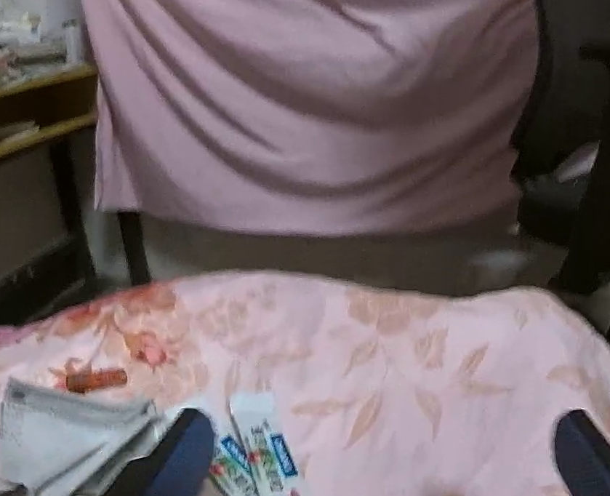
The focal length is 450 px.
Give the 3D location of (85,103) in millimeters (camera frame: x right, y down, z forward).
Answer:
(-621, -405, 1095)

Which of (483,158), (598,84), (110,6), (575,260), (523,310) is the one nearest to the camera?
(523,310)

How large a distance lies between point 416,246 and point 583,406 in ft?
2.97

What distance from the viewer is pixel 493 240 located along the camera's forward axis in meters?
0.98

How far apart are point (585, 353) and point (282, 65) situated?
2.865 feet

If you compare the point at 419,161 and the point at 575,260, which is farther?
the point at 419,161

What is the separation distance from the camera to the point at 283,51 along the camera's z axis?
91.6 cm

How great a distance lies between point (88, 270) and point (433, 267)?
3.892ft

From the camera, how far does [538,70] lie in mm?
457

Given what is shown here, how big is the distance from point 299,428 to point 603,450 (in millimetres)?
152

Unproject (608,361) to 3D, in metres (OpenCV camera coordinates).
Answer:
(0.200, 0.073, 0.240)

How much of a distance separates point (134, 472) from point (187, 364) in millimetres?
174

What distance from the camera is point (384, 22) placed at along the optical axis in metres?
0.83

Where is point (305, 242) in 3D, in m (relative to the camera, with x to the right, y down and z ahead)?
(0.002, -0.014, 1.168)

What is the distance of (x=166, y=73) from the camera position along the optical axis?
3.324 feet

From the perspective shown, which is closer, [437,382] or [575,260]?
[437,382]

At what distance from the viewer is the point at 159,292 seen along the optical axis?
0.31m

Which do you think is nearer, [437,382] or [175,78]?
[437,382]

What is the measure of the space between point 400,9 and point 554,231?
585 millimetres

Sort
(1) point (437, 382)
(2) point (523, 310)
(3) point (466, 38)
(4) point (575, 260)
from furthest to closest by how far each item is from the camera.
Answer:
(3) point (466, 38) → (4) point (575, 260) → (2) point (523, 310) → (1) point (437, 382)

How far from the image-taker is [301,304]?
272mm

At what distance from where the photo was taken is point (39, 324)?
32.3 centimetres

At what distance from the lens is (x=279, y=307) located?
0.905 feet
